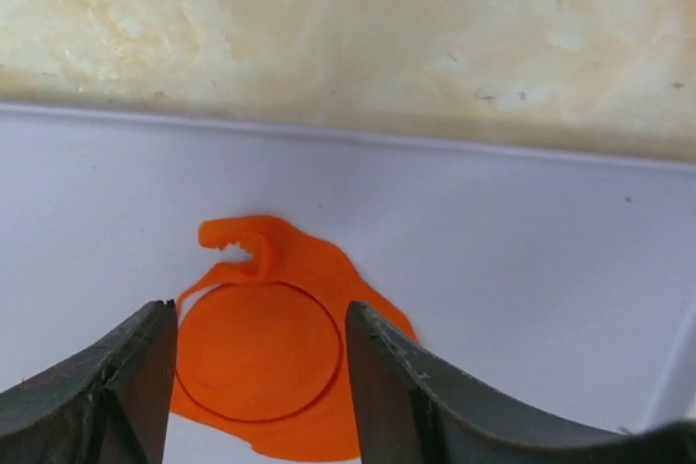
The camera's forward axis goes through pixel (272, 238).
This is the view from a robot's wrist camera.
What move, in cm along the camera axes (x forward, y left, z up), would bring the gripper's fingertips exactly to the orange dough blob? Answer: (6.7, 0.0, -3.3)
